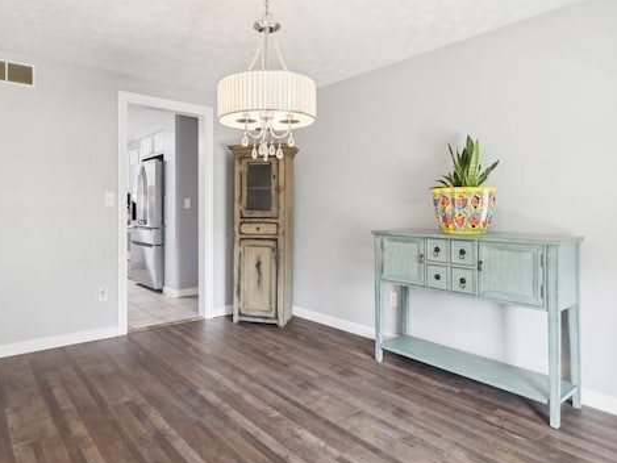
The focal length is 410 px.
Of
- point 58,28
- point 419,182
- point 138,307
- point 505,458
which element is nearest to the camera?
point 505,458

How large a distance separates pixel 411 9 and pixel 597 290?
1.98 m

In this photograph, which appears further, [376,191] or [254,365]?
[376,191]

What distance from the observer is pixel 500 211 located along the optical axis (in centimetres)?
296

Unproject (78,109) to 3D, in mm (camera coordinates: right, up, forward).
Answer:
(-1955, 1033, 3294)

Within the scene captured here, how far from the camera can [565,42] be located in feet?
8.64

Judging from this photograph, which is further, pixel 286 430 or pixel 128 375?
pixel 128 375

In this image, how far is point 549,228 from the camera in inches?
109

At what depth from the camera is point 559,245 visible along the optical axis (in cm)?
235

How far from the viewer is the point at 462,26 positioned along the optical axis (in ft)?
9.29

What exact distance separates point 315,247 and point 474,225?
182cm

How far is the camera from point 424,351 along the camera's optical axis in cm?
311

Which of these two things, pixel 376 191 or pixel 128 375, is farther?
pixel 376 191

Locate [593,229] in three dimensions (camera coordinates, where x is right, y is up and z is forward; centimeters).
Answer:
(164, 2, 260)

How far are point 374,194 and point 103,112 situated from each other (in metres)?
2.49

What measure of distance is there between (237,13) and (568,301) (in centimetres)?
256

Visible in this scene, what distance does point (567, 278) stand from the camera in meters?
2.48

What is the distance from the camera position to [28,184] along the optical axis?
3067mm

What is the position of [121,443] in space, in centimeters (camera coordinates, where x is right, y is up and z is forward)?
(-92, -104, 199)

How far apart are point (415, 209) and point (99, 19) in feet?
8.68

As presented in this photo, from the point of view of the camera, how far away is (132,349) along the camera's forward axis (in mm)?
3299

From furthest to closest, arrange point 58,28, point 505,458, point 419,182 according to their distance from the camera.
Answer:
point 419,182 > point 58,28 > point 505,458

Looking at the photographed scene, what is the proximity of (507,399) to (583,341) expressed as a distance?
1.83 feet
